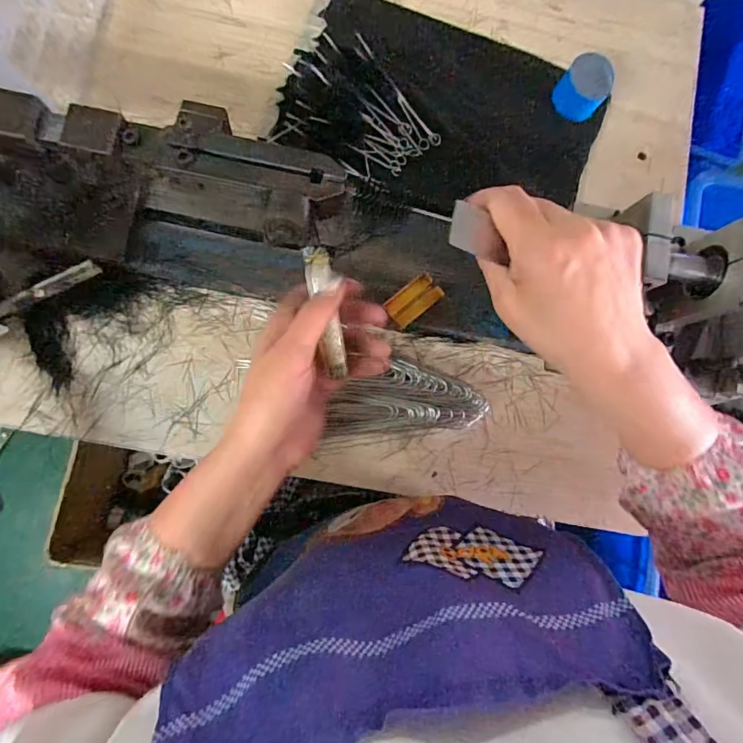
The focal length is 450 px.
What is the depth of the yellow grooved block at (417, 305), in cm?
40.8
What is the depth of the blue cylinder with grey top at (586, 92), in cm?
47.2
